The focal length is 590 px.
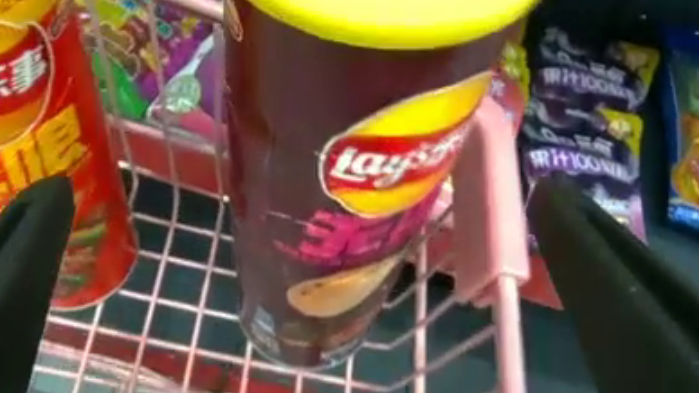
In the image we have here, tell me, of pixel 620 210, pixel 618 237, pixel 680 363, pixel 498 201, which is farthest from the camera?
pixel 620 210

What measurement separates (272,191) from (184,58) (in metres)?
0.346

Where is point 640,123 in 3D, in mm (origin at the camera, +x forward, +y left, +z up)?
(577, -257, 64)

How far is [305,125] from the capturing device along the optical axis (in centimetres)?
13.8

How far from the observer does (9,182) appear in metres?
0.184

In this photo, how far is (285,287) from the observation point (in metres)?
0.201

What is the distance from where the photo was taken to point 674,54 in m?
0.621

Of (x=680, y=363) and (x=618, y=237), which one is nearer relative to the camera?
(x=680, y=363)

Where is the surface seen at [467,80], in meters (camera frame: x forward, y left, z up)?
(0.134, -0.025, 0.025)

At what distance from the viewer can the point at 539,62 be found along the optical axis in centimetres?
59.8

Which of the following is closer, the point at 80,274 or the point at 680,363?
the point at 680,363

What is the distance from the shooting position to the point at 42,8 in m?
0.151

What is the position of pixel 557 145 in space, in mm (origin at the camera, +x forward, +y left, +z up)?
(548, -178, 43)

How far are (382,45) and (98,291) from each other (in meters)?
0.213

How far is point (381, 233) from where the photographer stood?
175 mm

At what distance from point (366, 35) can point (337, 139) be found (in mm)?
31

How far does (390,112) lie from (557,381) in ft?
2.924

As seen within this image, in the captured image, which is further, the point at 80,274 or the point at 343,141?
the point at 80,274

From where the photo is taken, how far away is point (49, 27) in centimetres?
15.6

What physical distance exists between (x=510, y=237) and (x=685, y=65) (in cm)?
50.5

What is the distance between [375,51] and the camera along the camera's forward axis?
11.8 cm

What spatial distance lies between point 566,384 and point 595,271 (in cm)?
89.8

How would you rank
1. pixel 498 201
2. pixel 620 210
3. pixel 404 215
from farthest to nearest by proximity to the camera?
pixel 620 210 → pixel 498 201 → pixel 404 215
